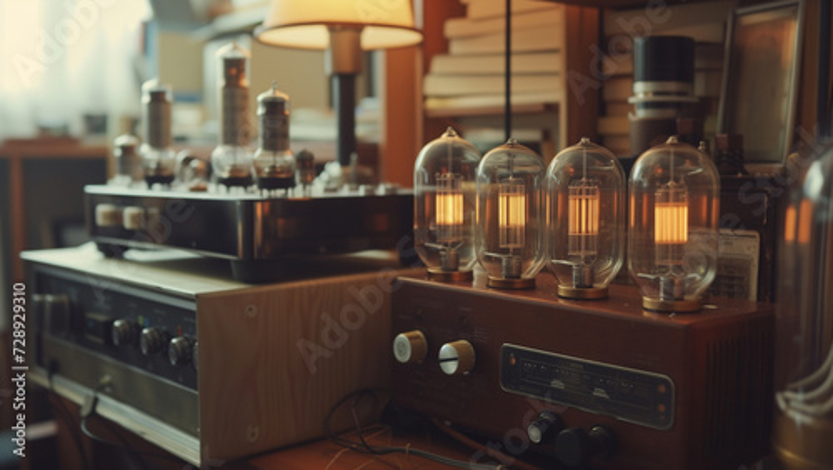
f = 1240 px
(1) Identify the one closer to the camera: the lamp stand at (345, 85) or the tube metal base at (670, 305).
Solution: The tube metal base.
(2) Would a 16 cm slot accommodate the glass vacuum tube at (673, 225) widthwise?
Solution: Yes.
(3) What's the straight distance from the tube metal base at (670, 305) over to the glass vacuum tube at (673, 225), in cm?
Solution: 8.1 cm.
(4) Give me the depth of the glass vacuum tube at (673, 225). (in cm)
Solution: 109.8 cm.
